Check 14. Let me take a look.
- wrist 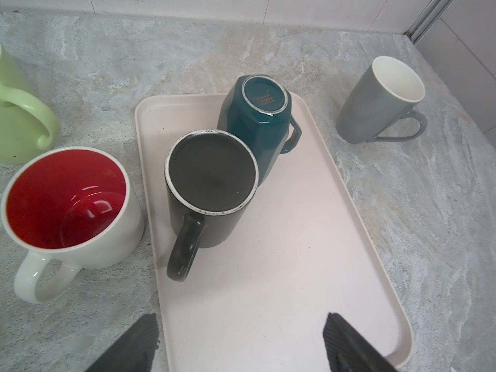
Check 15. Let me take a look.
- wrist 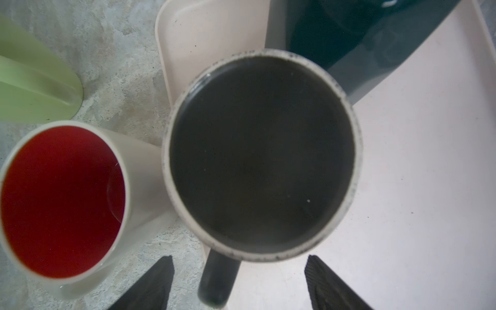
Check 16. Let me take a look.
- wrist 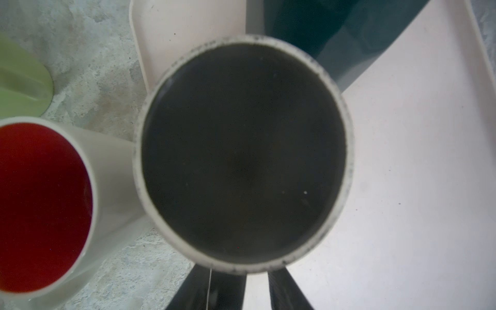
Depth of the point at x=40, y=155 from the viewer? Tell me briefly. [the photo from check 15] Its depth is about 104mm.
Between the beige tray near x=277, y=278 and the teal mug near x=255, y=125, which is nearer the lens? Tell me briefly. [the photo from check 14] the teal mug
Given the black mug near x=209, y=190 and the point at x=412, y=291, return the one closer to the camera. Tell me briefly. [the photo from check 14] It looks like the black mug near x=209, y=190 is nearer.
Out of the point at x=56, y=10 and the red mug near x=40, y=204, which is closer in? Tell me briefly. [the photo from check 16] I'd say the red mug near x=40, y=204.
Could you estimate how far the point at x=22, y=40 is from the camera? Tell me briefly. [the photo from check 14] 312mm, roughly.
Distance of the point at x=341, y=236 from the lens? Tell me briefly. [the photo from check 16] Maybe 148mm.
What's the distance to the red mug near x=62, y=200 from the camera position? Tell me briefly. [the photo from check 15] Roughly 126mm.
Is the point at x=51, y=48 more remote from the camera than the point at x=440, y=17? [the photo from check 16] yes
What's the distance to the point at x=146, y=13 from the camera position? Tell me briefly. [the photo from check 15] Its depth is about 183mm.
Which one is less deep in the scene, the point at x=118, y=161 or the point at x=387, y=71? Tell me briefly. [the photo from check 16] Closer: the point at x=118, y=161
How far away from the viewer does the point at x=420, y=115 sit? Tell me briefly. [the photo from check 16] The camera is 146mm from the point at x=420, y=115.
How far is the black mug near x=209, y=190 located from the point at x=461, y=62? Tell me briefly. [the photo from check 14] Approximately 749mm.
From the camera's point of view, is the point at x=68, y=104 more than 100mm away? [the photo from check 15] yes
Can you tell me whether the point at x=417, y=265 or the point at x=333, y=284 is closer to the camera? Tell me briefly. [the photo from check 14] The point at x=333, y=284 is closest.
